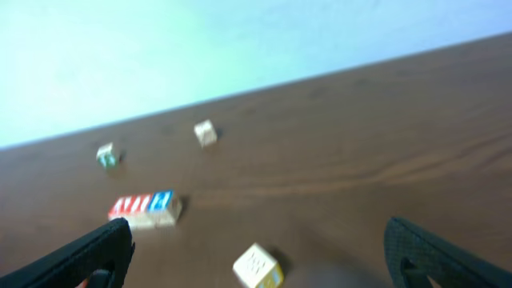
- Which direction, right or left as seen in the image, should the cube located at (x=107, y=155) be nudged to get it farther from the block located at (x=203, y=129)?
- left
- If the cube located at (x=107, y=155) started tipping sideways toward the block located at (x=203, y=129), which side of the cube located at (x=107, y=155), right or left as the camera sees it, would need a brace?
- right
